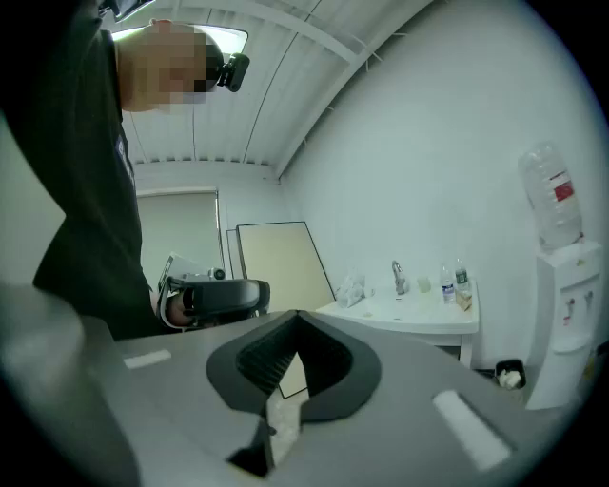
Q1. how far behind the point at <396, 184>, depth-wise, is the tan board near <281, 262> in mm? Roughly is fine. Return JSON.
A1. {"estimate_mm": 607}

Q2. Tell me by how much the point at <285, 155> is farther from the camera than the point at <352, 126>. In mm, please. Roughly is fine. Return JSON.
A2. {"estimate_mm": 754}

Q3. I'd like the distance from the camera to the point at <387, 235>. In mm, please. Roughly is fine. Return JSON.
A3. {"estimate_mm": 1042}

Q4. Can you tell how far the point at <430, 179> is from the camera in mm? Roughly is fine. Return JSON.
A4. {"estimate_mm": 721}

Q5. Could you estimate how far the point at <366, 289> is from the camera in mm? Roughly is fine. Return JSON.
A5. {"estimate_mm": 1153}

